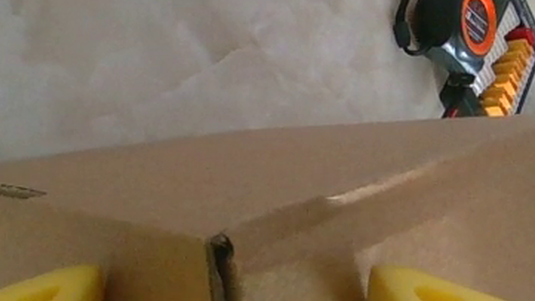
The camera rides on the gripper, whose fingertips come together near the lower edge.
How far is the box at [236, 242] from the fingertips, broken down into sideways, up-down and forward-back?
0.0 inches left, 0.8 inches up and 0.4 inches back
